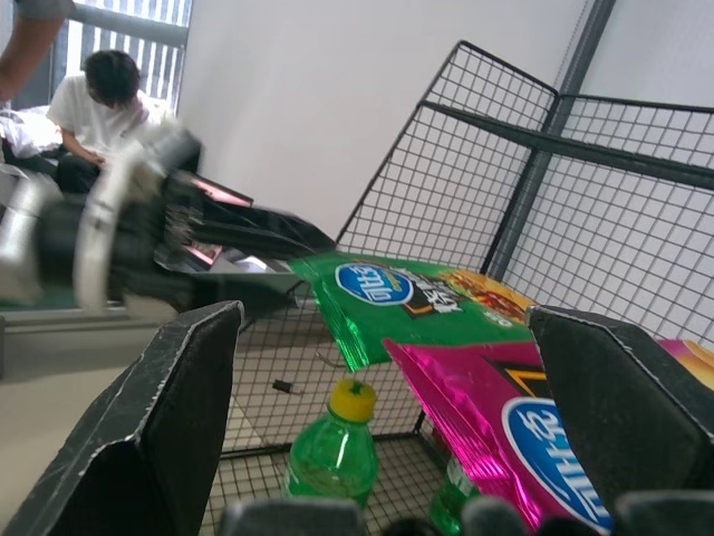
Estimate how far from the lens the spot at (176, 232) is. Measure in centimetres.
Approx. 21.2 centimetres.
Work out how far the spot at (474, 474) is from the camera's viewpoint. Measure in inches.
Approx. 5.0 inches.
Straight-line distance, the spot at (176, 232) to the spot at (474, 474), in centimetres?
Approx. 16.6 centimetres.
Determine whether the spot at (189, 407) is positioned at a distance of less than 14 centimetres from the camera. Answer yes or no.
Yes.
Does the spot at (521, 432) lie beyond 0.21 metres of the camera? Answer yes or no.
No.
